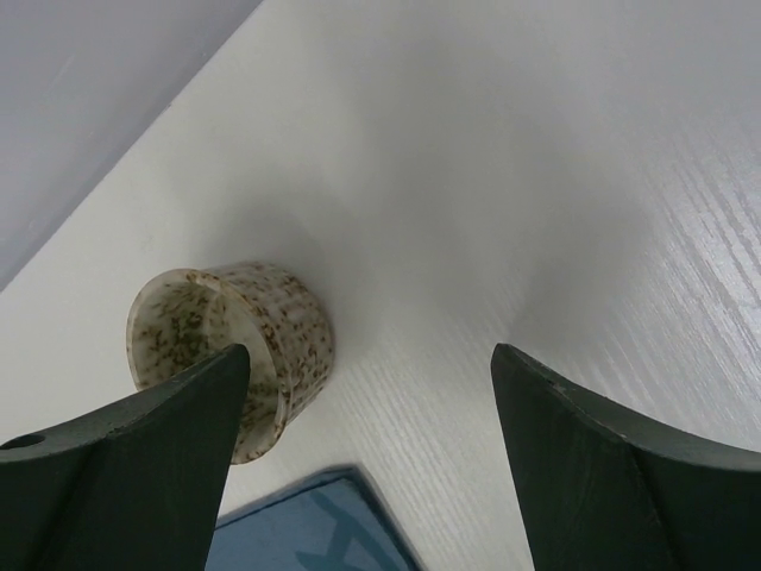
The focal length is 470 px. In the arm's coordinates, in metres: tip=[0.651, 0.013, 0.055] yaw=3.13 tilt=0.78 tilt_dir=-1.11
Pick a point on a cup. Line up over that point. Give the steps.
Cup: pixel (188, 314)
Going straight down, the gripper lands at: (396, 333)
Gap right in the image ≈ -0.079 m
Gap up in the image ≈ 0.004 m
Image right, in the arm's axes = (cos(yaw), sin(yaw)) = (cos(3.13), sin(3.13)) = (-1.000, 0.012)
Image up, in the arm's axes = (-sin(yaw), cos(yaw)) = (-0.012, -1.000)
Move = gap right × image right + gap up × image up = -0.079 × (-1.000, 0.012) + 0.004 × (-0.012, -1.000) = (0.079, -0.005) m
Goal = tip + move = (0.651, 0.013) + (0.079, -0.005) = (0.730, 0.008) m
Distance to move = √(0.079² + (-0.005)²) = 0.079 m
Lined up before the move (within 0.02 m)? 0.079 ≥ 0.02, so no
